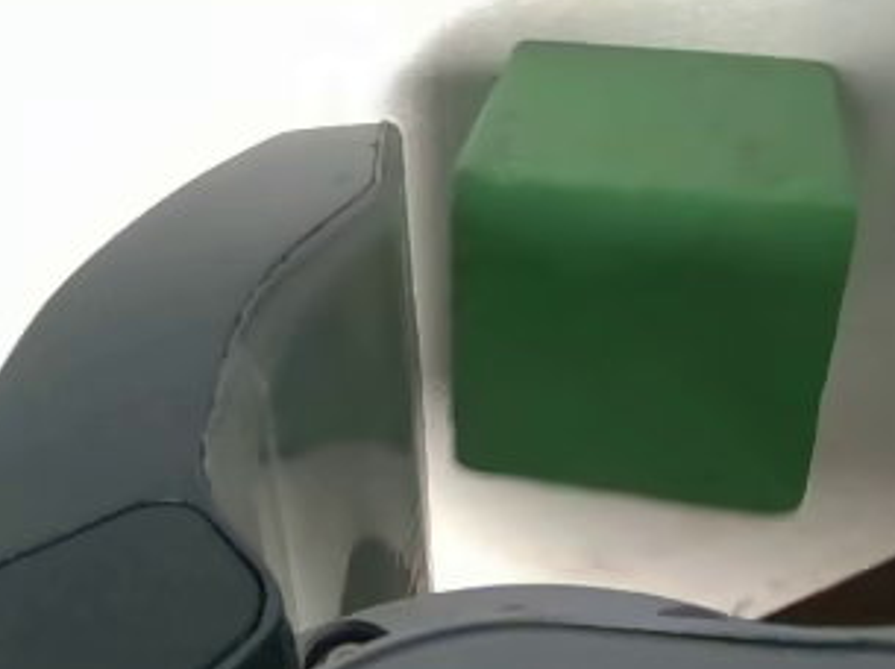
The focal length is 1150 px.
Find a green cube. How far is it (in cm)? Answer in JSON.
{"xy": [649, 198], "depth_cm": 11.2}
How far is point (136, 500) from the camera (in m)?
0.075
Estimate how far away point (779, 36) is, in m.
0.140
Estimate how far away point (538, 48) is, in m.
0.145
